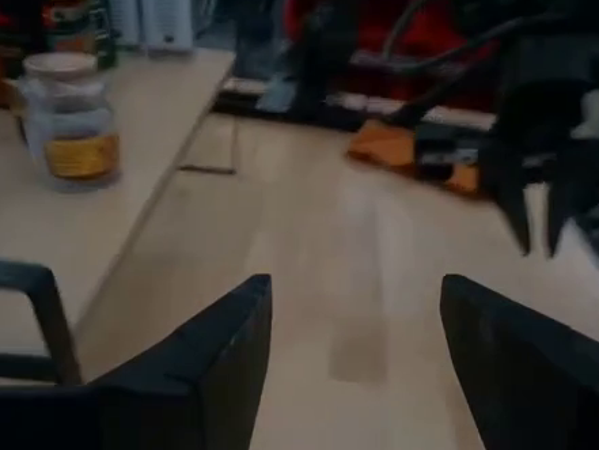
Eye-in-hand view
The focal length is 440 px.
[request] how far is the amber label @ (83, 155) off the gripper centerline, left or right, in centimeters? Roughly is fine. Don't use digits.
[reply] twelve centimetres left
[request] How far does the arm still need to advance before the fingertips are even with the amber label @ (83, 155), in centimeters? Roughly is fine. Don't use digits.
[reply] eleven centimetres
